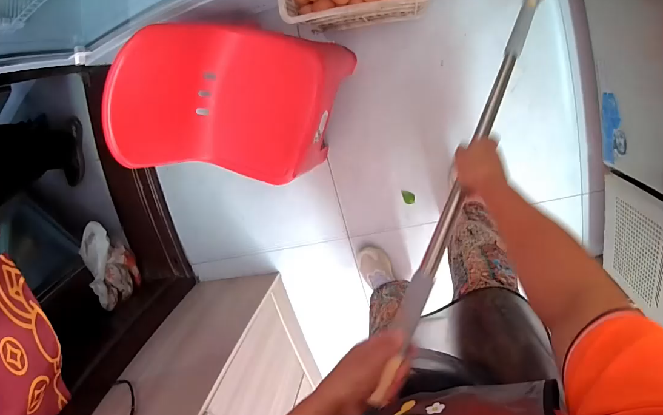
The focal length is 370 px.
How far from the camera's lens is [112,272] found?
116.2cm

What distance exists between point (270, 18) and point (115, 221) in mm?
868

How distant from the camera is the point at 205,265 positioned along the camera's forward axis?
1.372 metres

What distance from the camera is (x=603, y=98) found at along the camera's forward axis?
75.9 centimetres

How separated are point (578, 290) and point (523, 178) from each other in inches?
35.27

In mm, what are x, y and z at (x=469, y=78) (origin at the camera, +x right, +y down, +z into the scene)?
(380, -373, 963)

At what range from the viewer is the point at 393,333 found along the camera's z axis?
0.425 meters

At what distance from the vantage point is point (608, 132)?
0.771m

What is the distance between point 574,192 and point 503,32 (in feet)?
1.835

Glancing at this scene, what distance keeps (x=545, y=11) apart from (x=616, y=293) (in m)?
0.977

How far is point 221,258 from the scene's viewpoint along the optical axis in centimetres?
134.7

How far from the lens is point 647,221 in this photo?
639mm

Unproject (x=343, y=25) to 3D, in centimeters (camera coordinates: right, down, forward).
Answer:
(1.2, -47.8, 90.7)

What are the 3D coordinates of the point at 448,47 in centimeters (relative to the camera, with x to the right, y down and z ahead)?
(31.2, -45.5, 94.2)

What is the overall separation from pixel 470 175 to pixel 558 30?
0.770 metres

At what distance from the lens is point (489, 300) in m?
0.599

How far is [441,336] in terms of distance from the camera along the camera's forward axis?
656mm
